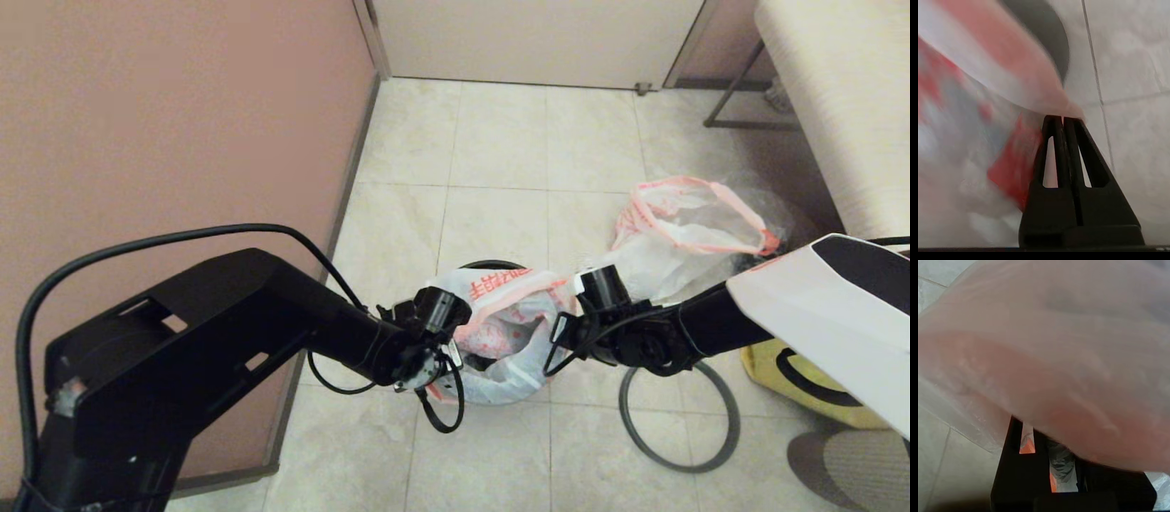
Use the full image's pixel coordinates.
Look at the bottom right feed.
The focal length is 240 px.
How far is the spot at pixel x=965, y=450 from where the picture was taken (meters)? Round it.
approx. 0.45 meters
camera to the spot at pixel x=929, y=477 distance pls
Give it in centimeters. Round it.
approx. 48 centimeters
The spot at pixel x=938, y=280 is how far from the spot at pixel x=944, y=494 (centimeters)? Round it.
approx. 44 centimeters
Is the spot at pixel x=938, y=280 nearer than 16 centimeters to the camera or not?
no
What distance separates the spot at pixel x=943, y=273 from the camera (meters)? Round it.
approx. 0.29 meters
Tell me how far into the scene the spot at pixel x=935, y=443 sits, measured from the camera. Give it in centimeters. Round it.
approx. 44 centimeters
